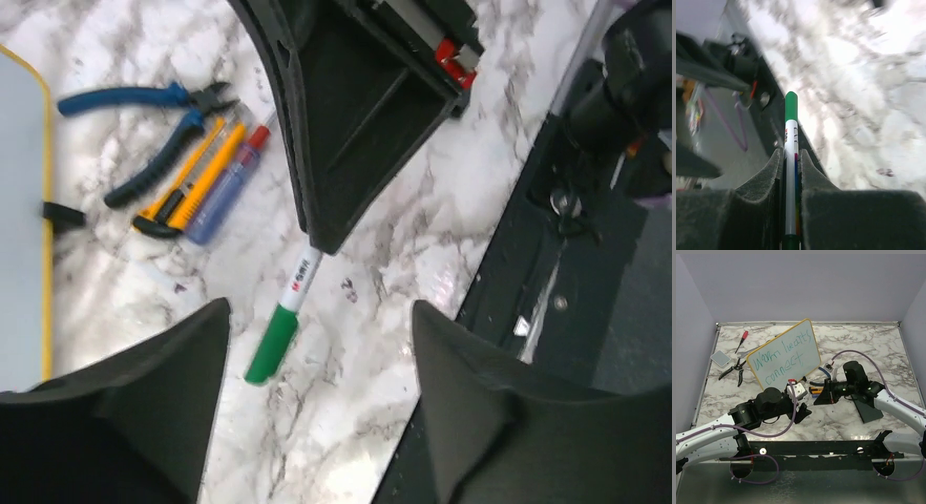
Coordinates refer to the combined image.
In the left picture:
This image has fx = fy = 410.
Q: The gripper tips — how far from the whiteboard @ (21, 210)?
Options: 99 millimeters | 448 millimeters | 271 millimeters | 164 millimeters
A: 271 millimeters
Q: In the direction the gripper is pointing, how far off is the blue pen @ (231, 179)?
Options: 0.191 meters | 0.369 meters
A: 0.191 meters
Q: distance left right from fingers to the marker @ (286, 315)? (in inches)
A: left by 0.7 inches
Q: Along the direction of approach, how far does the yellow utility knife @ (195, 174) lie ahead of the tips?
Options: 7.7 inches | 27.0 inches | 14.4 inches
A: 7.7 inches
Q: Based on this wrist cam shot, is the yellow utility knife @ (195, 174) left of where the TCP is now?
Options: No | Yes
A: Yes
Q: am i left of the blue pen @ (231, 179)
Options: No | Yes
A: No
